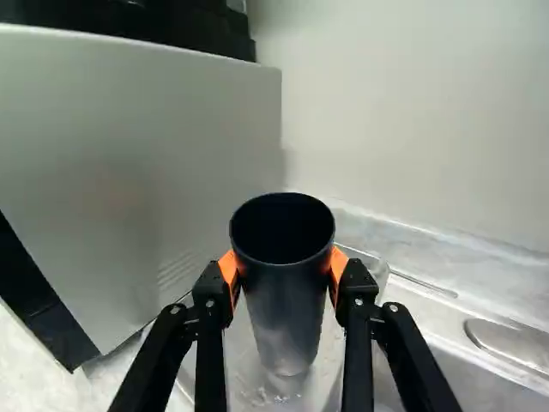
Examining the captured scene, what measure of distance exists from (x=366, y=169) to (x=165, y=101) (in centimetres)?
32.9

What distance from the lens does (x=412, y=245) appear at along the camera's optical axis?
36.3cm

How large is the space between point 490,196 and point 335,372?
1.086 feet

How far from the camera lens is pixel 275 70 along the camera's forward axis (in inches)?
12.55

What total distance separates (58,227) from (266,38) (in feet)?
1.448

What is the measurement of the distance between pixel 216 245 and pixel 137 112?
194 mm

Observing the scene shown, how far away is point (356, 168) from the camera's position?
0.392 meters

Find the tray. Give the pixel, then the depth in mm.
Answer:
(377, 270), 361 mm

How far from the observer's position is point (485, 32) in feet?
0.779

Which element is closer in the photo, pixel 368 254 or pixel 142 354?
pixel 142 354

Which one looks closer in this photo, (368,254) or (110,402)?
(110,402)

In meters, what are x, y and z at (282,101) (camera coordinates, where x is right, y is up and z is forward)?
(0.002, 0.230, 0.420)

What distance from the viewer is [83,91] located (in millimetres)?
150

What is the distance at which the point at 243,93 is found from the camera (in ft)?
0.904

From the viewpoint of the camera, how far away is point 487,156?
0.283 m

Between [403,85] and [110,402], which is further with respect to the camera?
[403,85]

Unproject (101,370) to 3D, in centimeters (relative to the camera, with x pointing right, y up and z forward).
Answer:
(-21.1, -18.4, 23.3)

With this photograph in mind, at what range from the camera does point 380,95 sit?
32.6 cm

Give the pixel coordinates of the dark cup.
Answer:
[284,295]
